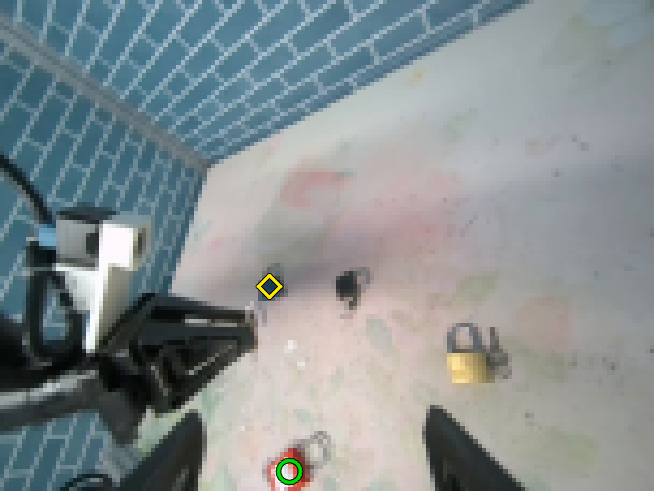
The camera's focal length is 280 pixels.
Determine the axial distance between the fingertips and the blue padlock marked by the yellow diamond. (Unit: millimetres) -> ~360 mm
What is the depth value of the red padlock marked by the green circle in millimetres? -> ~343 mm
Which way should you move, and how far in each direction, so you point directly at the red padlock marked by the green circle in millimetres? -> 23 mm to the left, then 279 mm down
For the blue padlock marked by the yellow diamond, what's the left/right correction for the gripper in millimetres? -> 66 mm to the left
